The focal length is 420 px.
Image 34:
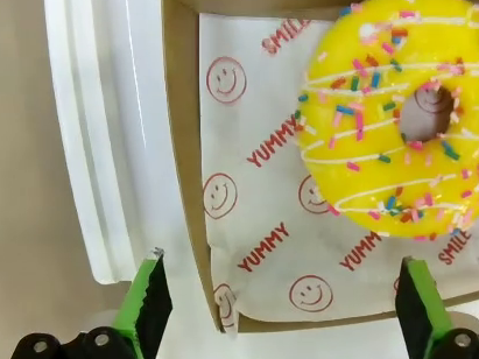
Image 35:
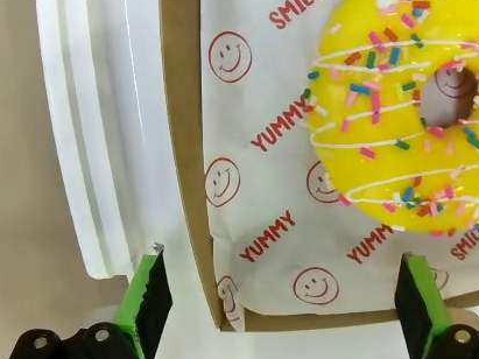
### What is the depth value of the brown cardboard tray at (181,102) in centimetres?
13.6 cm

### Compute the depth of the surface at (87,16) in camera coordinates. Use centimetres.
13.4 cm

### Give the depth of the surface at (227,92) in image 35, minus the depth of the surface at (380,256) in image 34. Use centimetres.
-2.5 cm

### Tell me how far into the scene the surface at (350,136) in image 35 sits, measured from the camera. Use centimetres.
12.4 cm

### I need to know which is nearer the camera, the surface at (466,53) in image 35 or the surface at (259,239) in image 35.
the surface at (466,53) in image 35

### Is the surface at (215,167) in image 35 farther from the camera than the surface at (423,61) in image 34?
yes

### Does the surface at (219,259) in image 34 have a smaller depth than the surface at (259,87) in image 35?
no

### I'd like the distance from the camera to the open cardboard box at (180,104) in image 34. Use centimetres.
14.8 cm

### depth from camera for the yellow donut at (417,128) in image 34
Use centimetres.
16.1 cm

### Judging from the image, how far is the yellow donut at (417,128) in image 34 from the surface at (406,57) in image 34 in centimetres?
4.4 cm

